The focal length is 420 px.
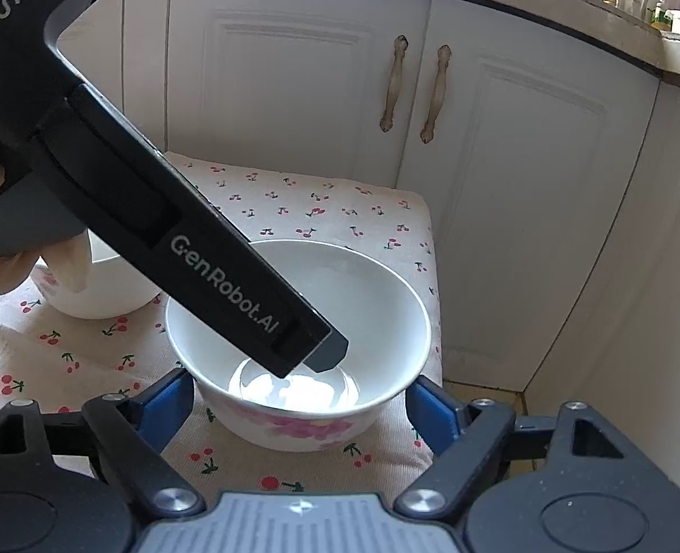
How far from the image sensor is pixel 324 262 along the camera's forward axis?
193mm

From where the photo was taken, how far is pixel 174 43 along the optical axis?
548 mm

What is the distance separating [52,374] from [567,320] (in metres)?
0.806

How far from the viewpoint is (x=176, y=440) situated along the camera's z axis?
0.547 feet

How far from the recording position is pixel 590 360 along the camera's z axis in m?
0.617

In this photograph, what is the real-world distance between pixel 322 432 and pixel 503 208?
59.4 centimetres

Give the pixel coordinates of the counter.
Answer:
[631,34]

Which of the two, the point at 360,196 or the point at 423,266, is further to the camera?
the point at 360,196

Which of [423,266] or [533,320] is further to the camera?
[533,320]

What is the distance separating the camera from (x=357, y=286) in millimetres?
190

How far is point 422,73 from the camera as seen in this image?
53.5 cm

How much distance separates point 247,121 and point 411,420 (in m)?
0.587

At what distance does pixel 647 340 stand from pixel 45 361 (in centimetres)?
66.2

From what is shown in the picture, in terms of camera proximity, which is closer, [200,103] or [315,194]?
[315,194]

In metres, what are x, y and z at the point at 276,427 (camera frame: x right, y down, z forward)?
(-0.018, 0.044, 0.116)

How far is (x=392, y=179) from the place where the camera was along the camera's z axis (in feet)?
2.099

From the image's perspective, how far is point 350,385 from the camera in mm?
178

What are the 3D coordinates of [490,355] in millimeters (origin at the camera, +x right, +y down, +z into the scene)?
(306, 157, 804)
